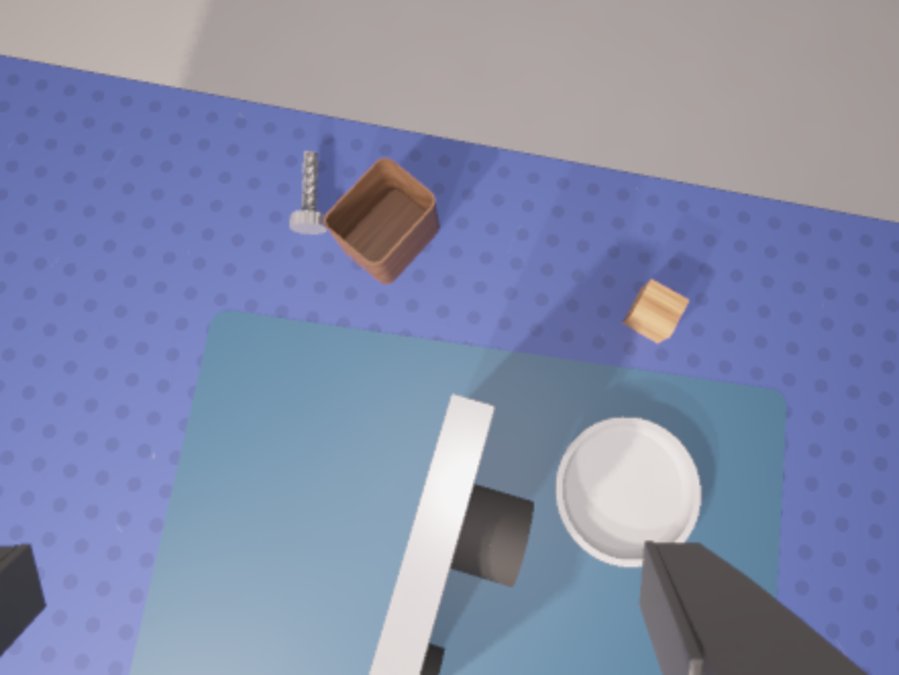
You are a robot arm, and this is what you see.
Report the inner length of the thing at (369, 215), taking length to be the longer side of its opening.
Approx. 0.067 metres.

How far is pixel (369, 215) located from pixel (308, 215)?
Approx. 0.051 metres.

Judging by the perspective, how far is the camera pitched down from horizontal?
Approx. 81°.

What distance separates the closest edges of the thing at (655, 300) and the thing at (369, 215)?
Approx. 0.165 metres.

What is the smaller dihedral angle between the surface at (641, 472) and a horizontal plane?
Approx. 0°.

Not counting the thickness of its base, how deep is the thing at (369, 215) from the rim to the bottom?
Approx. 0.057 metres.

